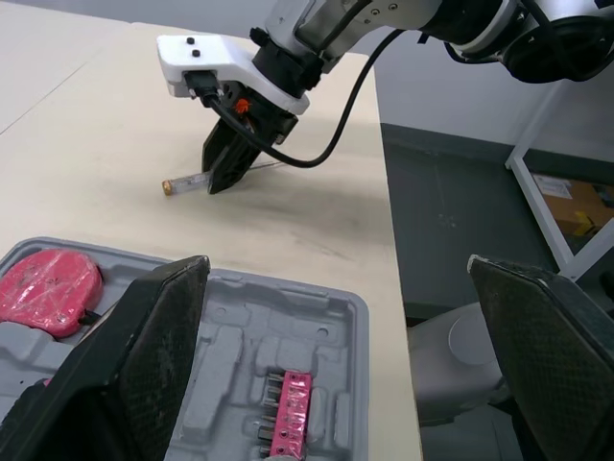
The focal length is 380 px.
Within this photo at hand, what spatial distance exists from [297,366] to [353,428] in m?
0.047

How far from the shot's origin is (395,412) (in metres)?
0.234

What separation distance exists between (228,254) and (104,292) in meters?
0.091

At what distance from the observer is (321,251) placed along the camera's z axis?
31.5cm

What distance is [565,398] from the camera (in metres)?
0.065

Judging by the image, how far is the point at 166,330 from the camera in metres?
0.070

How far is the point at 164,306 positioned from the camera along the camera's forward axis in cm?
7.0

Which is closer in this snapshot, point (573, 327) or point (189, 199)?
point (573, 327)

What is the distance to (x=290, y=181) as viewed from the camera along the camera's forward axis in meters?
0.370

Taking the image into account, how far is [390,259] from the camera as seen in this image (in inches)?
12.65

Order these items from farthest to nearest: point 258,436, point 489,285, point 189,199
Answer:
point 189,199
point 258,436
point 489,285

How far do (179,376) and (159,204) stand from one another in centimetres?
27.5

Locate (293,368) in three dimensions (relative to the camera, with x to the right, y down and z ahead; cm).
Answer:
(-1.0, 8.3, 22.8)

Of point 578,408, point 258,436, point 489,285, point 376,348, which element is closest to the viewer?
point 578,408

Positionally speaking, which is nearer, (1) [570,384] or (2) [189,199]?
(1) [570,384]

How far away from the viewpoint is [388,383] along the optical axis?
24.6 cm

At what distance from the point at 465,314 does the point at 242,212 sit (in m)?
0.235

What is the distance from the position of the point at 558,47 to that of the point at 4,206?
43.5cm

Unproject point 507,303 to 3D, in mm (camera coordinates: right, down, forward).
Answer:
(44, 16, 82)

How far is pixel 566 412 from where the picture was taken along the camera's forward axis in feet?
0.213

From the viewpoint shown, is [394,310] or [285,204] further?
[285,204]

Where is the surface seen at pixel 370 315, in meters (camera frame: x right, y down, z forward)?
(0.045, 0.063, 0.280)

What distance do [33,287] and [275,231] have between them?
174 millimetres
